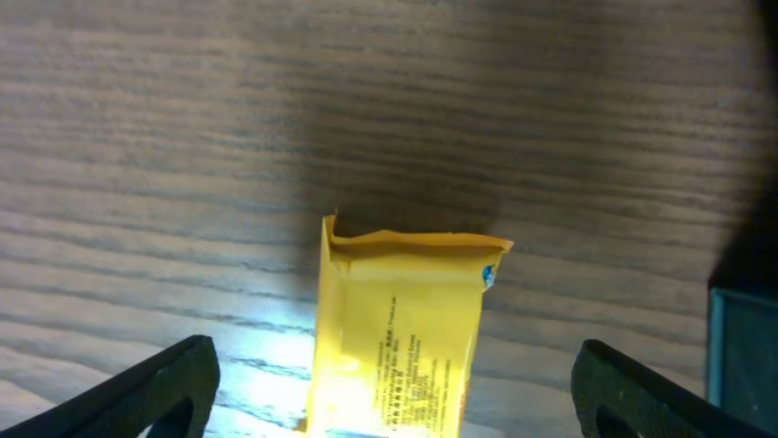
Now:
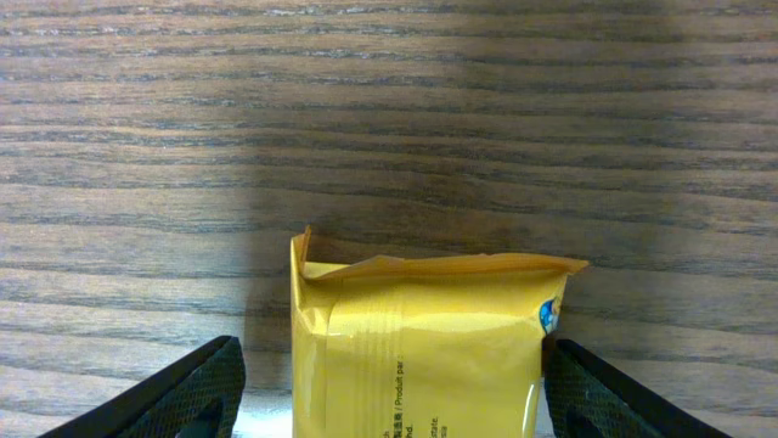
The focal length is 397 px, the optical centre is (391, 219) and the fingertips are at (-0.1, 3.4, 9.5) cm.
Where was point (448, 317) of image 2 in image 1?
[426, 272]
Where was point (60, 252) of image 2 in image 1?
[147, 217]
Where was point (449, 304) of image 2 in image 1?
[427, 265]
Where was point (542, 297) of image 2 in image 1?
[485, 263]
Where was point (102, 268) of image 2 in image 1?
[178, 231]
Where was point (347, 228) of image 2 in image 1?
[360, 216]
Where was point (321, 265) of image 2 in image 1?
[346, 235]
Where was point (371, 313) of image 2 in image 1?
[375, 267]
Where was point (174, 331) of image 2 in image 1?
[226, 281]
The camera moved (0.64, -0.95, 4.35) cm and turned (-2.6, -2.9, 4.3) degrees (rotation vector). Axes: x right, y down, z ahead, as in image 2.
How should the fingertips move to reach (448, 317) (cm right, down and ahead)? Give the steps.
Same point in image 1: (426, 272)
Lens distortion: small
Corrected for the turn = (426, 272) rotated by (2.6, 2.9, -4.3) degrees = (449, 251)
Disparity in y = 251 - 317 = -66 px
Pixels from centre = 251 - 219 = 32 px
Depth = (focal length · move down - pixels from centre · move ahead) / disparity = (397 · (-0.95) - 32 · 4.35) / (-66) = (-377.15 - 139.2) / (-66) = -516.35 / (-66) = 7.8 cm
Right of the camera = (x - centre x) · depth / focal length = (448 - 391) · 7.8 / 397 = 1.1 cm
Down from the camera = (y - centre y) · depth / focal length = (317 - 219) · 7.8 / 397 = 1.9 cm
Offset = (right, down, depth) - fingertips = (1.1, 1.9, 7.8) - (-0.1, 3.4, 9.5) = (1.2, -1.5, -1.7) cm
Would the fingertips close on that exact spot? no
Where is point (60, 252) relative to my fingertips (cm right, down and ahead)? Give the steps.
Same point in image 1: (147, 217)
Lens distortion: small
Corrected for the turn = (147, 217) rotated by (2.6, 2.9, -4.3) degrees = (174, 216)
Disparity in x = 174 - 60 = 114 px
Pixels from centre = 174 - 391 = -217 px
Depth = (focal length · move right - pixels from centre · move ahead) / disparity = (397 · 0.64 - (-217) · 4.35) / 114 = (254.08 - (-943.95)) / 114 = 1198.03 / 114 = 10.5 cm
Right of the camera = (x - centre x) · depth / focal length = (60 - 391) · 10.5 / 397 = -8.8 cm
Down from the camera = (y - centre y) · depth / focal length = (252 - 219) · 10.5 / 397 = 0.9 cm
Offset = (right, down, depth) - fingertips = (-8.8, 0.9, 10.5) - (-0.1, 3.4, 9.5) = (-8.7, -2.5, 1.0) cm
Would the fingertips close on that exact spot? no
